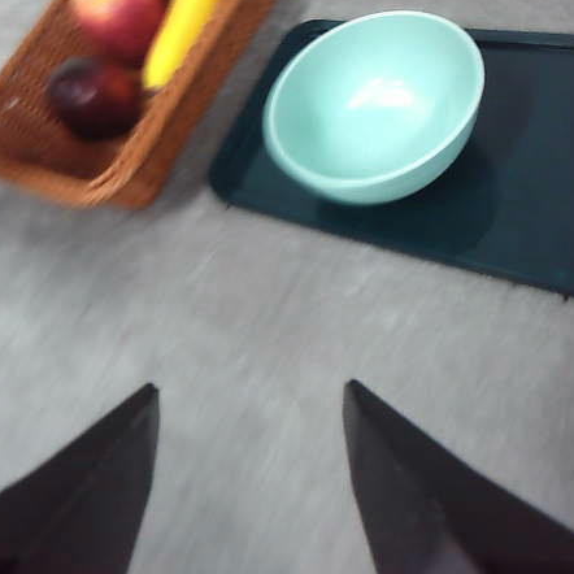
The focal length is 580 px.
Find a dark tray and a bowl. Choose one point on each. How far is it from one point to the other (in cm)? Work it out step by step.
Dark tray: at (542, 204), depth: about 31.6 cm
Bowl: at (372, 112), depth: about 37.9 cm
Offset across the image: about 10.2 cm
Depth offset = 37.9 - 31.6 = 6.3 cm
Total distance = sqrt(offset across the image^2 + depth offset^2) = sqrt(10.2^2 + 6.3^2) = 12.0 cm
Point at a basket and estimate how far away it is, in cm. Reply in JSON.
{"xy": [11, 139], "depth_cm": 49.3}
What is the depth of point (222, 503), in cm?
31.5
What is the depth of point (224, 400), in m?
0.341
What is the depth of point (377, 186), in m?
0.300
